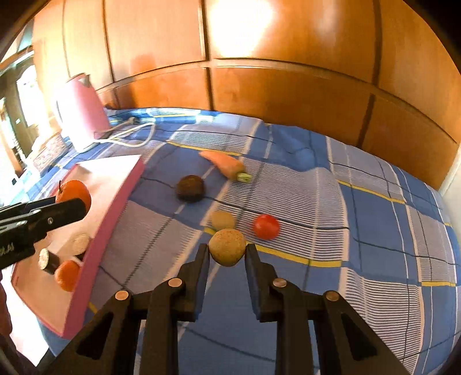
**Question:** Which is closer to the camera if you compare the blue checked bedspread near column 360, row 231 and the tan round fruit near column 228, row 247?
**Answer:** tan round fruit

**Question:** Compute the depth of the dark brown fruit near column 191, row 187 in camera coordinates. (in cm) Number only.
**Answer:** 22.9

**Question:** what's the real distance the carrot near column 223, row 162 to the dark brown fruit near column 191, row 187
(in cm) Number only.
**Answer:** 6.6

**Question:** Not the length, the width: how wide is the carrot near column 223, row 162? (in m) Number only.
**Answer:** 0.031

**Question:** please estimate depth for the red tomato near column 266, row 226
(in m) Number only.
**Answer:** 0.182

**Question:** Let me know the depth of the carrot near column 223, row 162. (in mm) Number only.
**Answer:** 260

